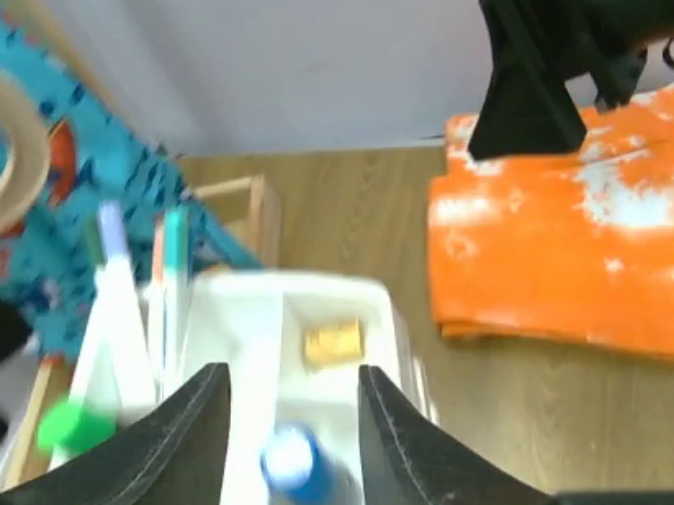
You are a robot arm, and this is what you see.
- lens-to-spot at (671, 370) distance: 51 cm.
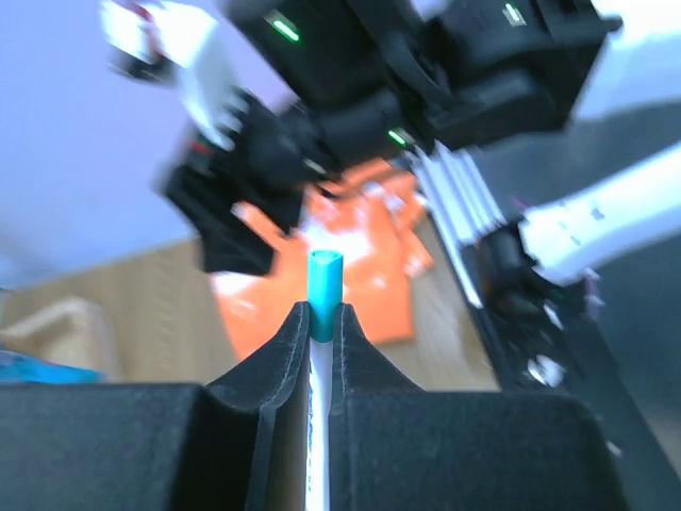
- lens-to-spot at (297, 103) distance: 25 cm.
